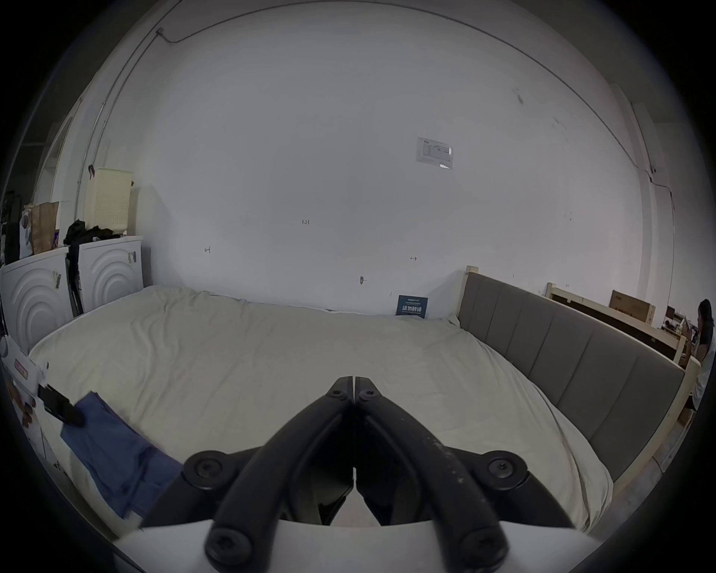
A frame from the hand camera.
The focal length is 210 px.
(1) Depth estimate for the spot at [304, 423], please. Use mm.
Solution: 66 mm
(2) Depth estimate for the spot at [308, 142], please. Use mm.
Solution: 986 mm
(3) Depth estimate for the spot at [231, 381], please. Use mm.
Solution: 465 mm
